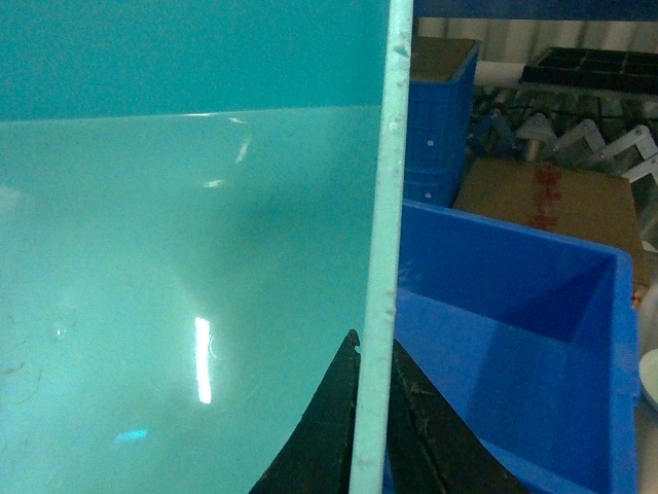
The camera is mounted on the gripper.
### Okay, the point at (608,257) versus the point at (454,174): which one's closer to the camera?
The point at (608,257) is nearer.

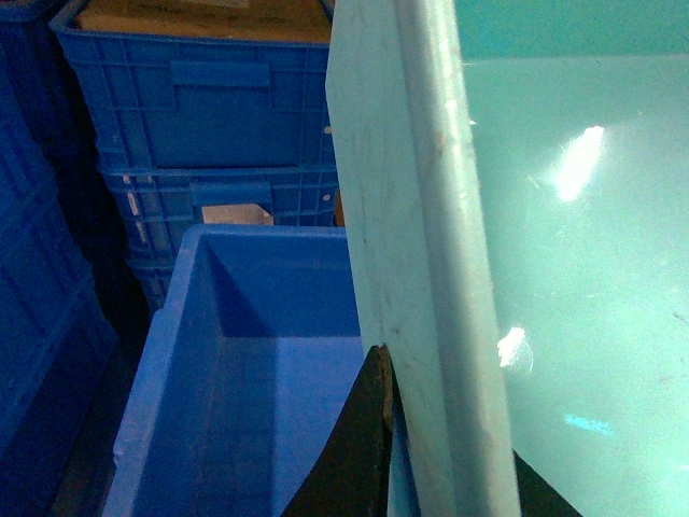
### Okay, the point at (594,353) versus the point at (399,148): which one's closer to the camera?
The point at (399,148) is nearer.

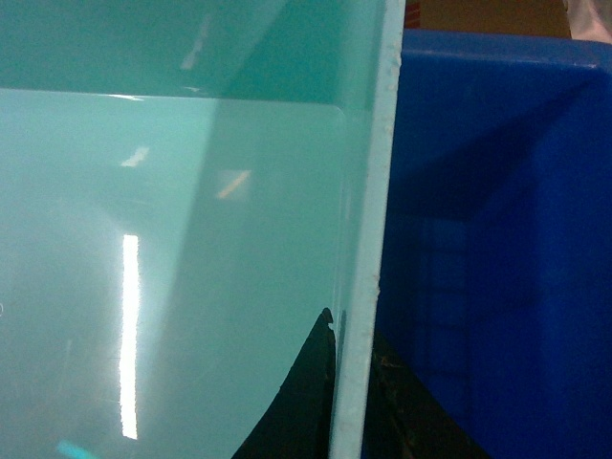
### Okay, the point at (525,162) versus the point at (164,295): which one's closer to the camera?
The point at (164,295) is nearer.

